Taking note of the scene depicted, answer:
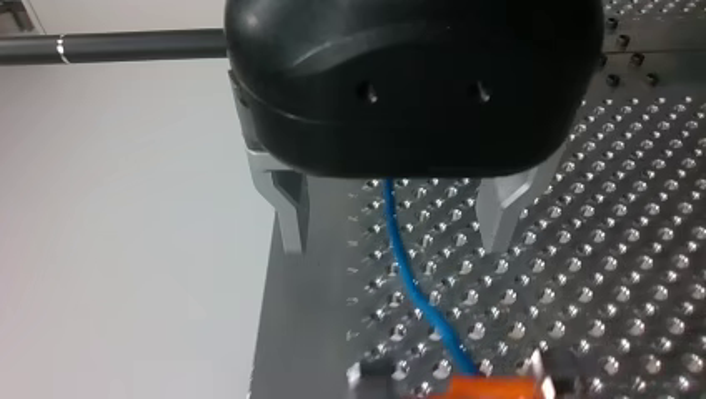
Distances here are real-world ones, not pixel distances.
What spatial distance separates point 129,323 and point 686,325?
30.2cm

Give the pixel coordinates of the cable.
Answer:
[417, 293]

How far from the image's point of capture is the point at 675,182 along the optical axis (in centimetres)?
32.6

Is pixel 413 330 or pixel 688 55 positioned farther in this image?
pixel 688 55

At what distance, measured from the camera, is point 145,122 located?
1.440 feet

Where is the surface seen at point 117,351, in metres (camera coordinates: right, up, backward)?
(-0.134, -0.076, -0.282)

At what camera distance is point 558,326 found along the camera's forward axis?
260 millimetres

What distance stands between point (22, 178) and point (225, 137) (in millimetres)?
157

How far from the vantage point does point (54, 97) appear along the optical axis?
1.558 ft

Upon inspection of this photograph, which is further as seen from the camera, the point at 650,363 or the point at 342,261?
the point at 342,261

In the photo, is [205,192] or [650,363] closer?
[650,363]

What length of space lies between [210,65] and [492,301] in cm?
38.1

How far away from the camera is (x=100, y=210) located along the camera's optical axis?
36.3cm

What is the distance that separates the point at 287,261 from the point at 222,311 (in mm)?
48

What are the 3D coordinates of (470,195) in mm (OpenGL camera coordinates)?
(71, 13, -324)

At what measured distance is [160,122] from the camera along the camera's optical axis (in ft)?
1.436

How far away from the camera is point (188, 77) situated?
1.614 ft

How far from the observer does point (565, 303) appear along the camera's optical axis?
268 mm
